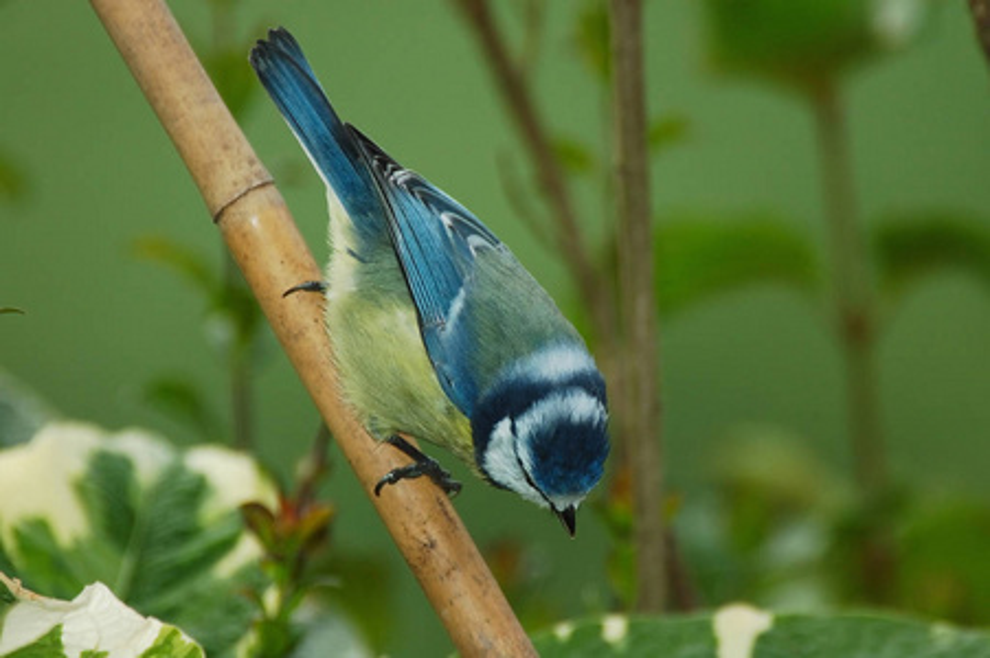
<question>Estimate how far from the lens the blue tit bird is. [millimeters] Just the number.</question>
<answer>388</answer>
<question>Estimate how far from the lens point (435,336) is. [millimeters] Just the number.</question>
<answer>386</answer>
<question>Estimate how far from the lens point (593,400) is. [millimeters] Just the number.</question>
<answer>353</answer>
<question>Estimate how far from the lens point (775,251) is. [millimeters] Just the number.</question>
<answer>549</answer>
